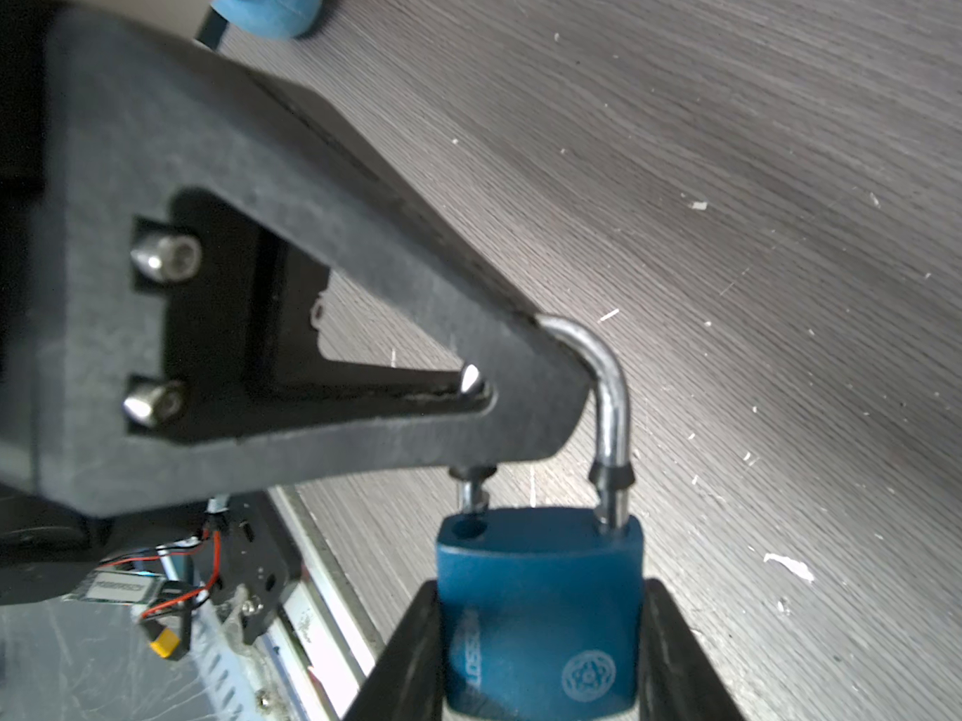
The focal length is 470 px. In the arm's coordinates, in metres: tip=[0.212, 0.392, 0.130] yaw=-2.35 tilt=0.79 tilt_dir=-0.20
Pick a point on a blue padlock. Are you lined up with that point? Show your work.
Blue padlock: pixel (542, 637)
Where the gripper would land if it went straight down: (535, 603)
Gap right in the picture ≈ 0.008 m
Gap up in the picture ≈ -0.001 m
Picture right, in the arm's axes = (cos(yaw), sin(yaw)) = (cos(-2.35), sin(-2.35)) = (-0.703, -0.711)
Picture up, in the arm's axes = (-sin(yaw), cos(yaw)) = (0.711, -0.703)
Move = gap right * picture right + gap up * picture up = 0.008 * (-0.703, -0.711) + (-0.001) * (0.711, -0.703) = (-0.006, -0.005) m
Goal = tip + move = (0.212, 0.392) + (-0.006, -0.005) = (0.206, 0.387) m
Length of the move = sqrt((-0.006)^2 + (-0.005)^2) = 0.008 m
Lined up (within 0.02 m)? 0.008 < 0.02, so yes
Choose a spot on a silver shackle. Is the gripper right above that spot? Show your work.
Silver shackle: pixel (608, 382)
Where the gripper would land if it went straight down: (535, 603)
Gap right in the picture ≈ 0.021 m
Gap up in the picture ≈ 0.039 m
Picture right, in the arm's axes = (cos(yaw), sin(yaw)) = (cos(-2.35), sin(-2.35)) = (-0.703, -0.711)
Picture up, in the arm's axes = (-sin(yaw), cos(yaw)) = (0.711, -0.703)
Move = gap right * picture right + gap up * picture up = 0.021 * (-0.703, -0.711) + 0.039 * (0.711, -0.703) = (0.013, -0.042) m
Goal = tip + move = (0.212, 0.392) + (0.013, -0.042) = (0.225, 0.350) m
Length of the move = sqrt(0.013^2 + (-0.042)^2) = 0.044 m
Lined up (within 0.02 m)? 0.044 >= 0.02, so no
